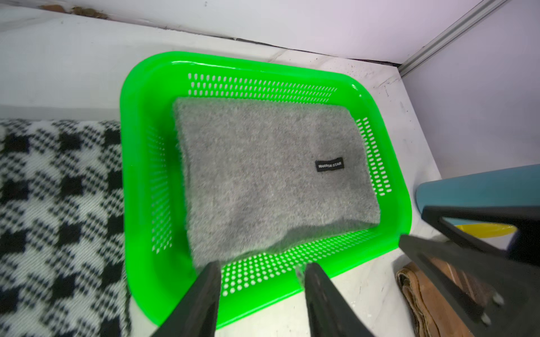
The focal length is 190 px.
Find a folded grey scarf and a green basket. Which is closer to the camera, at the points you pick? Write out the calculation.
Folded grey scarf: pixel (269, 181), depth ≈ 25.3 cm
Green basket: pixel (146, 122), depth ≈ 20.0 cm
Depths: 20.0 < 25.3
Closer to the camera: green basket
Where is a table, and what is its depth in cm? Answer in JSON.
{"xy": [58, 58], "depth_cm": 25.2}
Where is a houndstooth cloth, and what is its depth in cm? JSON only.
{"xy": [58, 204], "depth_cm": 18.1}
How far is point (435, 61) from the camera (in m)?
0.55
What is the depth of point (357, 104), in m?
0.33
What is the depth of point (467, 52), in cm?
49.9
